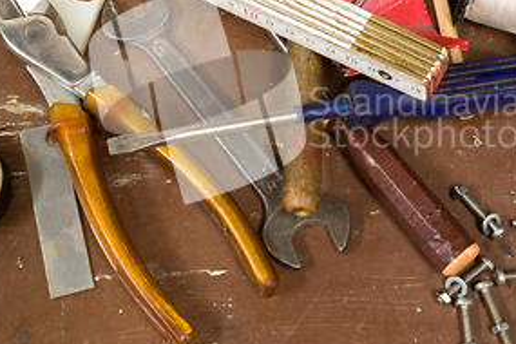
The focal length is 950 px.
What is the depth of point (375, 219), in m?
0.493
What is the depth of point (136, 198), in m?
0.493
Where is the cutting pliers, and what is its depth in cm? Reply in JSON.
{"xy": [84, 160], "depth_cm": 45.9}
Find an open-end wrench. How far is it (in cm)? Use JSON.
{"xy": [232, 145], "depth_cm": 48.5}
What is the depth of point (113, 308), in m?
0.473
